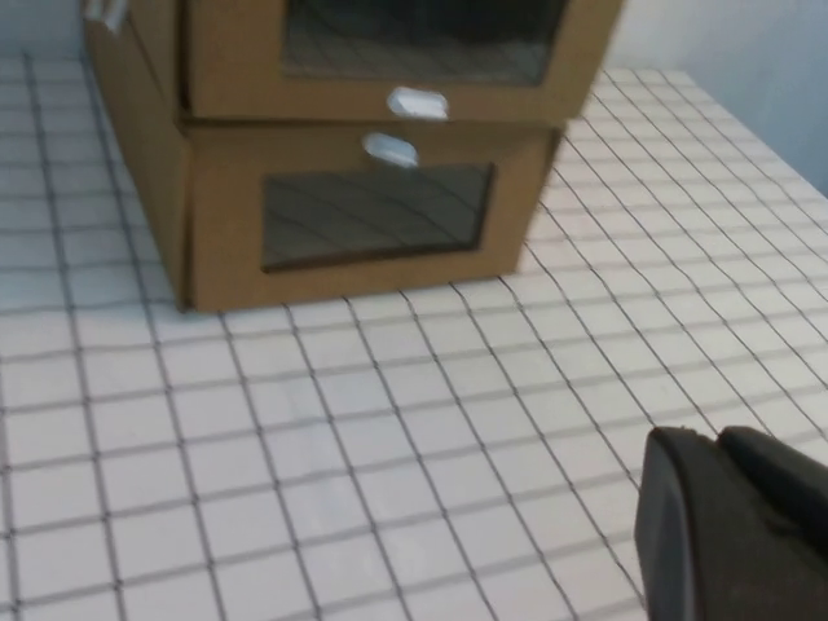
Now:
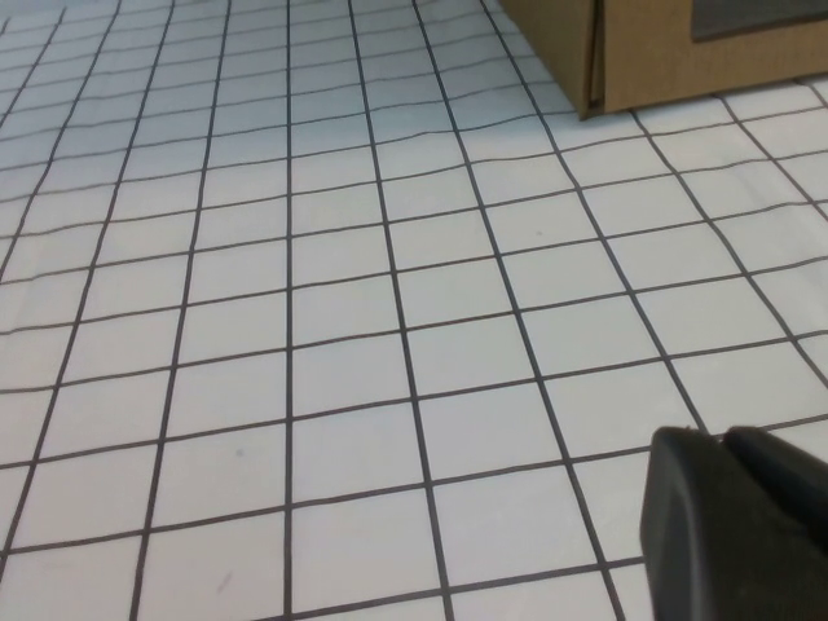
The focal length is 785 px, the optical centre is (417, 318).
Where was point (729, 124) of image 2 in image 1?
[288, 335]
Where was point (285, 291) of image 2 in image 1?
out of view
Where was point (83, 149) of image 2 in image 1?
out of view
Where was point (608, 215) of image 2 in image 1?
[187, 420]
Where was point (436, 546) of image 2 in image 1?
out of view
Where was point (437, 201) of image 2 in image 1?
[45, 392]
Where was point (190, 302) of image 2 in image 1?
out of view
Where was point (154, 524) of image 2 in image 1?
out of view
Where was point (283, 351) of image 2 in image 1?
out of view
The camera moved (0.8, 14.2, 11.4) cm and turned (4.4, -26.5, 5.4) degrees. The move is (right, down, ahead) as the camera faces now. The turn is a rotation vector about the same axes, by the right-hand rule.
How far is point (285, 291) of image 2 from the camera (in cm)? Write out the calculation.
Same point in image 1: out of view, so can't triangulate
Depth ≈ 33.3 cm
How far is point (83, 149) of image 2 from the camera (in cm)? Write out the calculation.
Same point in image 1: out of view, so can't triangulate
Depth ≈ 44.6 cm
